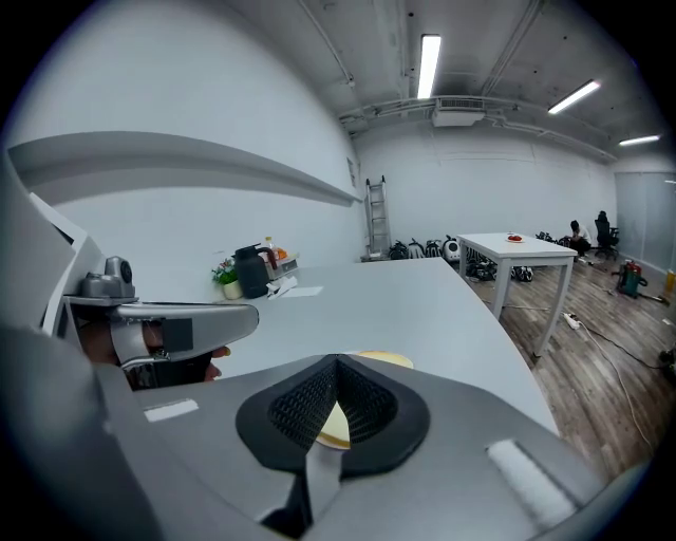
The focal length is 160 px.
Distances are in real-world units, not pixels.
range the spot at pixel <443, 198> to the spot at pixel <323, 232>	2.4 metres
depth of the spot at pixel <297, 146>	1.0 metres
distance from camera to the spot at pixel <308, 131>	1.2 metres
farther one between the spot at pixel <323, 232> and the spot at pixel <443, 198>	the spot at pixel <443, 198>
3D dist the spot at pixel <468, 261> to the spot at pixel <354, 208>	2.2 metres
camera-to-spot at pixel <427, 255> distance	2.6 metres
